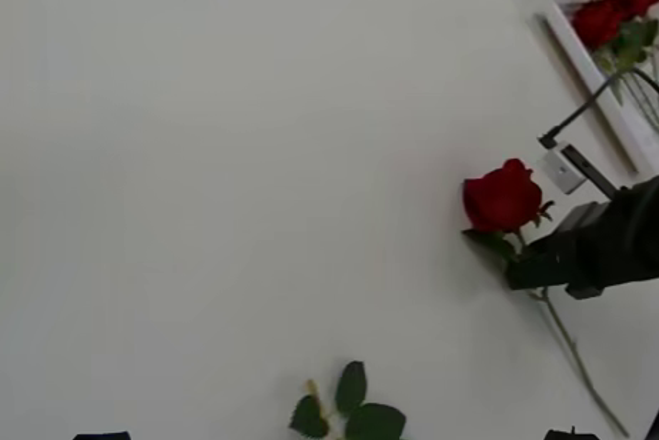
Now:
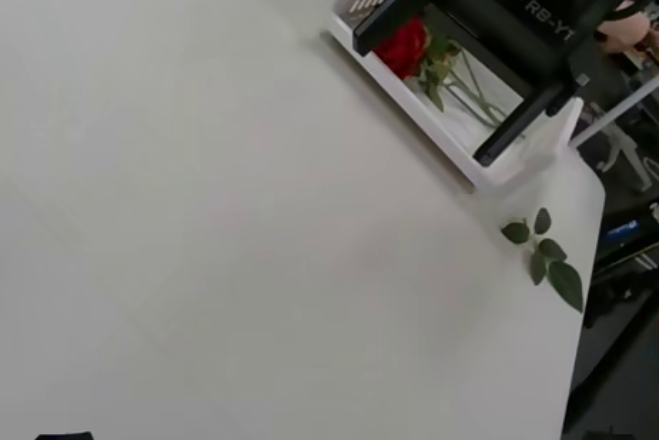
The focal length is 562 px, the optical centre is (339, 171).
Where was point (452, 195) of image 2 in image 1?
[618, 174]
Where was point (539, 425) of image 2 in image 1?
[657, 365]
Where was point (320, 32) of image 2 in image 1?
[535, 15]
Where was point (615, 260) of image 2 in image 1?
out of view
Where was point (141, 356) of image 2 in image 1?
[410, 196]
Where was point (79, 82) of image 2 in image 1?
[381, 5]
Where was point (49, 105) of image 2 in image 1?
[365, 16]
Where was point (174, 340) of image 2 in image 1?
[428, 195]
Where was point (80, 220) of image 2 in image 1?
[380, 98]
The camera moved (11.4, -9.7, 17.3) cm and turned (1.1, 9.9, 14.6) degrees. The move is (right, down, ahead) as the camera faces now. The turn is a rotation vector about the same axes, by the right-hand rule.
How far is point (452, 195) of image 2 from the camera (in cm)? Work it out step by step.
In image 1: (618, 174)
Lens distortion: small
Without the rotation = (618, 174) rotated by (-1.1, -9.9, -14.6) degrees = (500, 130)
Disparity in y = 130 - 195 = -65 px
Pixels from centre = 130 - 171 = -41 px
Depth = (focal length × move down - pixels from centre × move ahead) / disparity = (562 × (-9.7) - (-41) × 17.3) / (-65) = (-5451.4 - (-709.3)) / (-65) = -4742.1 / (-65) = 73.0 cm
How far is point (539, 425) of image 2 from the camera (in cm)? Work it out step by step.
In image 1: (657, 365)
Lens distortion: small
Without the rotation = (657, 365) rotated by (-1.1, -9.9, -14.6) degrees = (577, 292)
Disparity in y = 292 - 425 = -133 px
Pixels from centre = 292 - 171 = 121 px
Depth = (focal length × move down - pixels from centre × move ahead) / disparity = (562 × (-9.7) - 121 × 17.3) / (-133) = (-5451.4 - 2093.3) / (-133) = -7544.7 / (-133) = 56.7 cm
